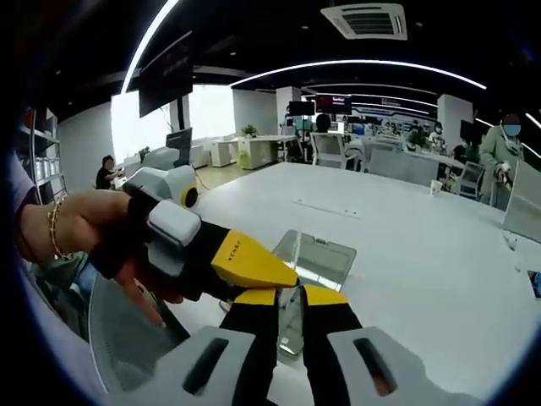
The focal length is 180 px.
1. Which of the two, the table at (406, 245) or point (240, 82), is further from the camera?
Point (240, 82)
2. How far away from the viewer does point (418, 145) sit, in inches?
92.1 in
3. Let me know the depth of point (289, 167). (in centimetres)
125.1 cm
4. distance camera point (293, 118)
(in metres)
4.212 m
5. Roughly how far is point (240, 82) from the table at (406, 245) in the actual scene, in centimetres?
600.6 cm
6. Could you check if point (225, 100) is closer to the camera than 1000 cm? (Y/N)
Y
